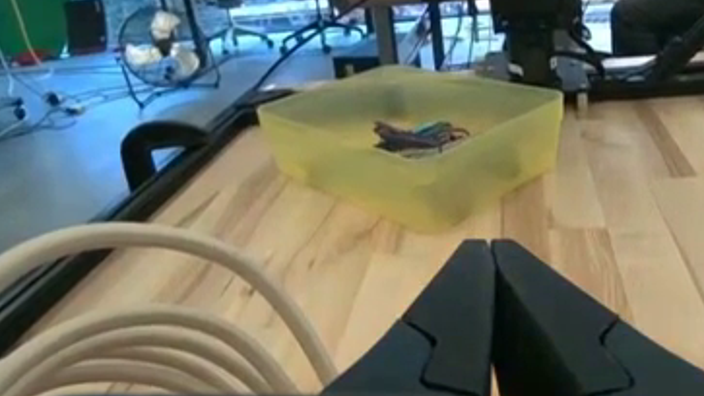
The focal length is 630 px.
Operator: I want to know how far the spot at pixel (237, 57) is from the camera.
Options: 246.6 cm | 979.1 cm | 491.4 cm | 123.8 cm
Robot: 491.4 cm
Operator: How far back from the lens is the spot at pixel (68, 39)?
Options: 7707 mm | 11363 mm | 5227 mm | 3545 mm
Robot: 5227 mm
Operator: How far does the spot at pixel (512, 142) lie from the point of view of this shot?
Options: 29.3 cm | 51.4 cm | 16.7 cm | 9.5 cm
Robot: 51.4 cm
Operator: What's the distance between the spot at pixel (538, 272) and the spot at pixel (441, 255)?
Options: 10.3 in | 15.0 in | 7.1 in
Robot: 15.0 in
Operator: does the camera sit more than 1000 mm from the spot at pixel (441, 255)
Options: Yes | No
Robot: No
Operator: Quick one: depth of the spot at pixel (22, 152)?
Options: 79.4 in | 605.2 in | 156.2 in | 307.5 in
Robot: 156.2 in
